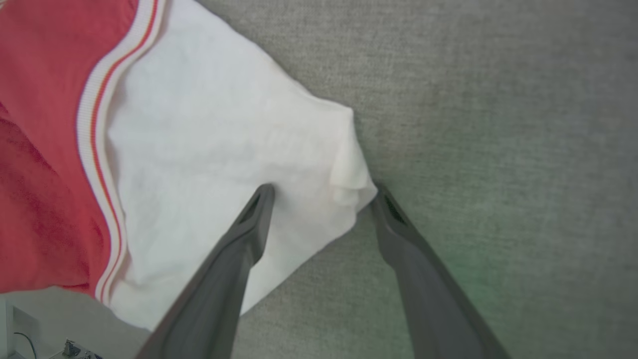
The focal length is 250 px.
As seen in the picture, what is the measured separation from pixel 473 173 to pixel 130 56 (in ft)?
0.501

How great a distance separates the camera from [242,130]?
10.0 centimetres

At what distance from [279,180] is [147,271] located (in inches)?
3.56

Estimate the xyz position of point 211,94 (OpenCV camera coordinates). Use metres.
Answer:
(-0.045, -0.035, 0.103)

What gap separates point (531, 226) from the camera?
8.4cm

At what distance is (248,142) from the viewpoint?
100 millimetres

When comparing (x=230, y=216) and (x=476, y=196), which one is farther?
(x=230, y=216)

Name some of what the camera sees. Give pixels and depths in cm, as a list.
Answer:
- white sleeve (214, 139): 10.3 cm

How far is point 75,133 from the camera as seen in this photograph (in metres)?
0.118

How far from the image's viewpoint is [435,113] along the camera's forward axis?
0.283 ft

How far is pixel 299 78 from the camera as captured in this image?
0.096 metres

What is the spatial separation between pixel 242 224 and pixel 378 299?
65mm

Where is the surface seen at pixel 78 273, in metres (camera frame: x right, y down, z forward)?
(-0.147, 0.060, 0.141)

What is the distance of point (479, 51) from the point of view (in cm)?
8.1

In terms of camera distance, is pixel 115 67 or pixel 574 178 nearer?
pixel 574 178

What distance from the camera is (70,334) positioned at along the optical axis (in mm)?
165

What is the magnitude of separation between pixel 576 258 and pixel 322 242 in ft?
0.305
